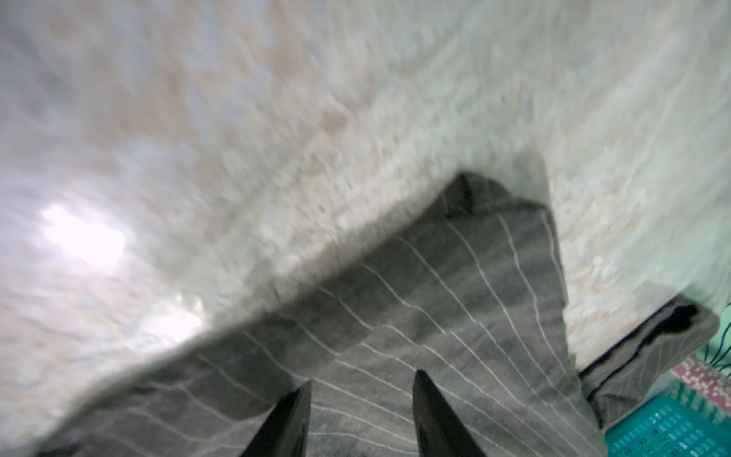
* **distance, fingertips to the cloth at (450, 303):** 4.4 centimeters
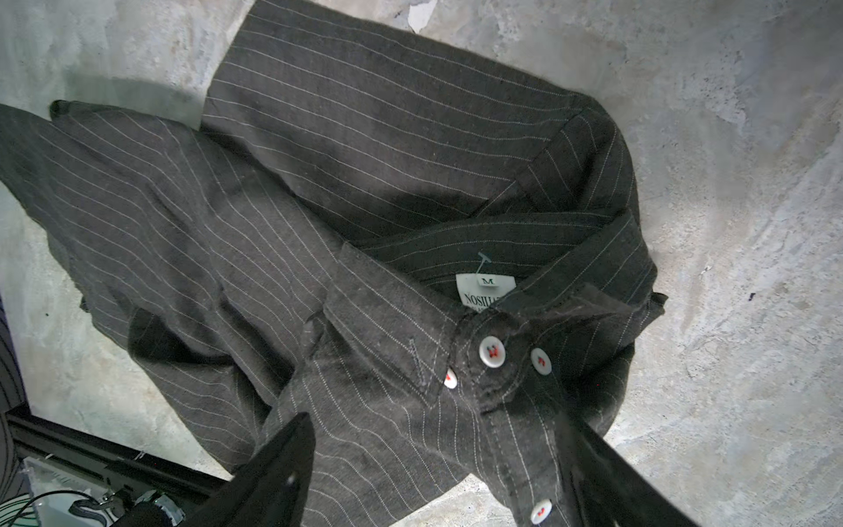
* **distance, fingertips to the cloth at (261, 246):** 17.3 centimeters
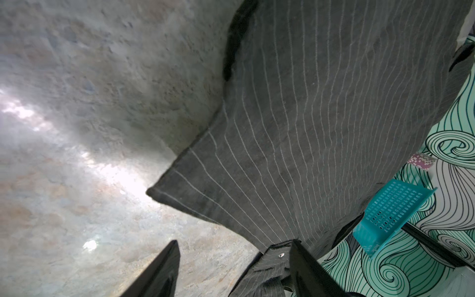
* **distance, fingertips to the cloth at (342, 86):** 17.3 centimeters
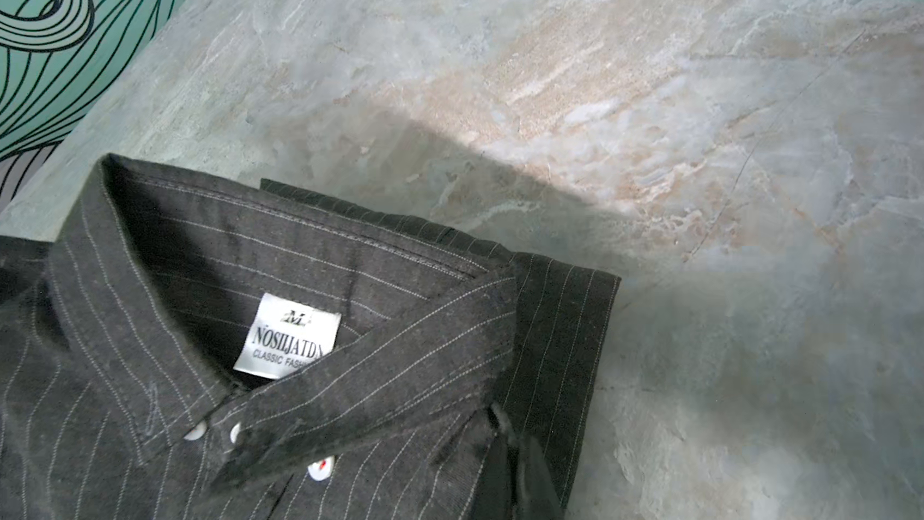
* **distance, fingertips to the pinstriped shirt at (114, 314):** 19.5 centimeters
